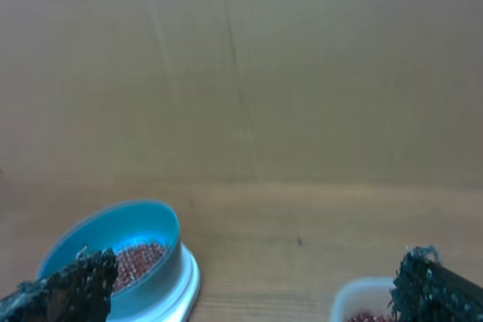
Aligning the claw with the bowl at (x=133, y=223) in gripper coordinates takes 0.192 meters to the left and 0.197 meters down.
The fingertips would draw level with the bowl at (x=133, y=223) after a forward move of 0.284 meters.
